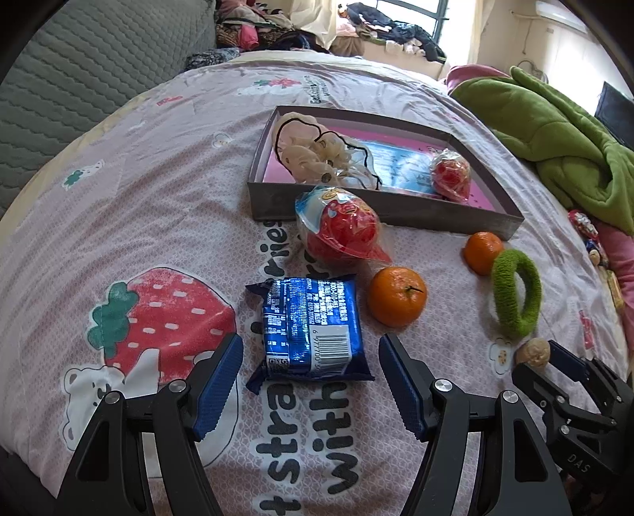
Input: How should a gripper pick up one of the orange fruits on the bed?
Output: Grip it gently around its sides so the skin isn't bruised or punctured.
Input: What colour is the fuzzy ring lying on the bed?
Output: Green
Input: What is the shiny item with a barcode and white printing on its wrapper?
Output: It is a sealed snack packet.
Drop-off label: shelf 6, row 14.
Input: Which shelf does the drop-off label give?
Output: Shelf 6
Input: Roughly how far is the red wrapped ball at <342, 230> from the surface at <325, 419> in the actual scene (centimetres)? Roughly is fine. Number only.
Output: 11
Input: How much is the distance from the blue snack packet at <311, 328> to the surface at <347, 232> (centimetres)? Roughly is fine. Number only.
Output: 6
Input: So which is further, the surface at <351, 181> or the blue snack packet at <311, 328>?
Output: surface at <351, 181>
